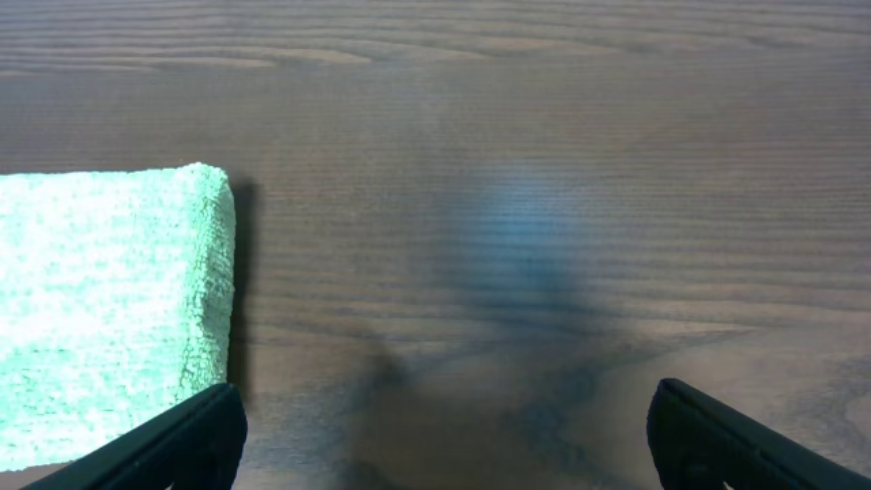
Check the distance from my fingertips to the cloth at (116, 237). Reply in plain English. -> My estimate: 14.8 cm.
